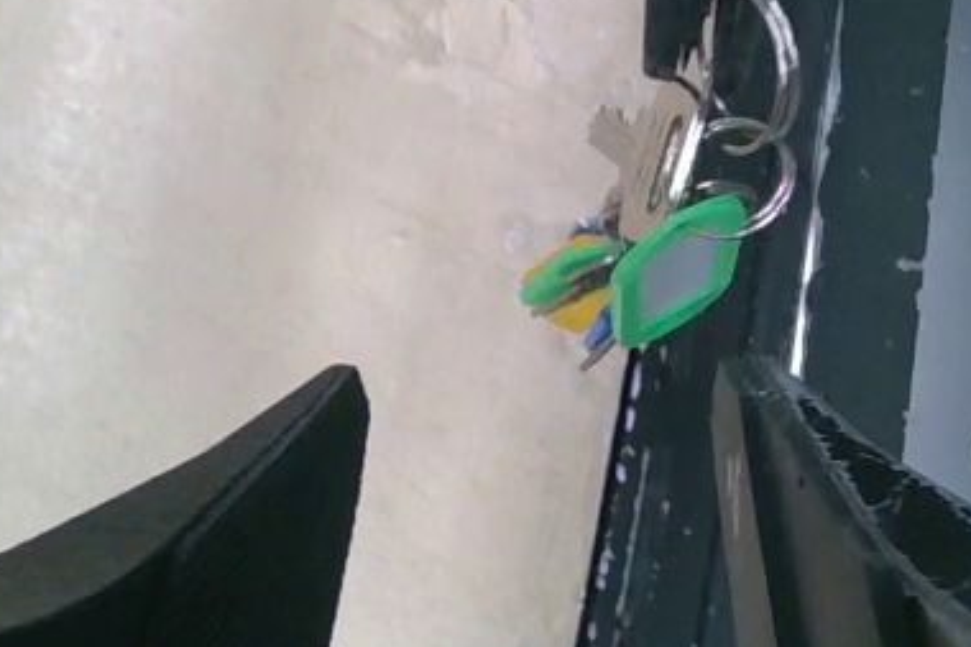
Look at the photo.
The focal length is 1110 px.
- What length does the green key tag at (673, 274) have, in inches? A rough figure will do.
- 1in
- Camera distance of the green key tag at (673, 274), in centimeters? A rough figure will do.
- 16cm
